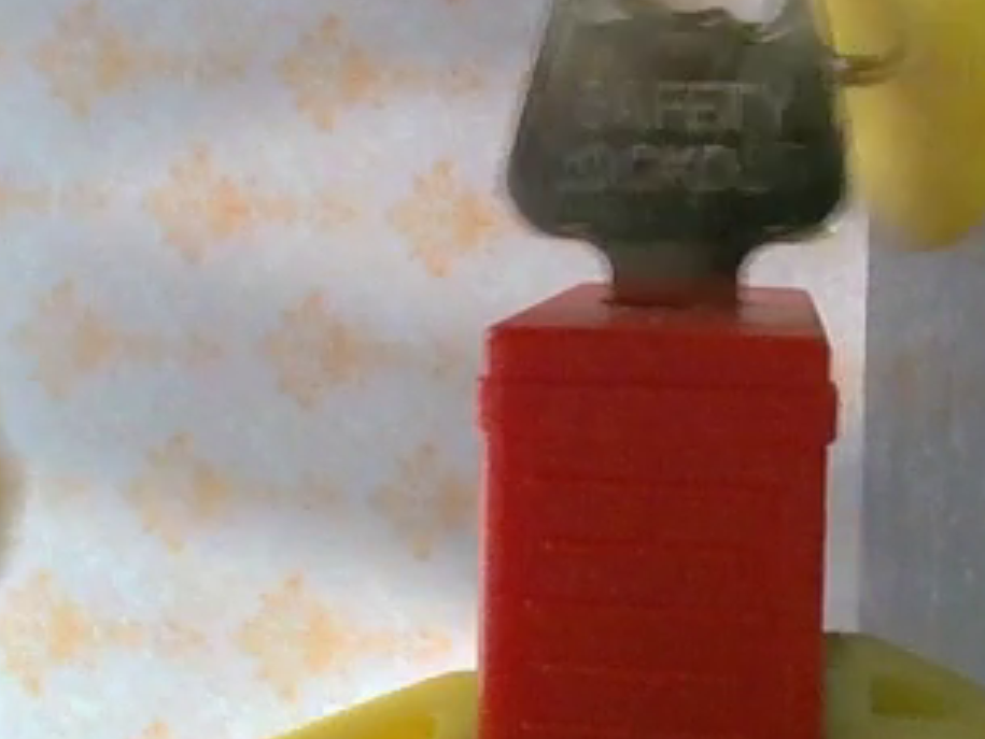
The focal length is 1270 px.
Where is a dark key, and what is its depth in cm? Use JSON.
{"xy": [676, 124], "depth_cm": 8.2}
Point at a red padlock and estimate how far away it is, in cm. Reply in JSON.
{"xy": [660, 576], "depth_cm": 6.9}
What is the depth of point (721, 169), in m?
0.081
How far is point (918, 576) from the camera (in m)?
0.538
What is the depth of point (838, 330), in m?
0.656
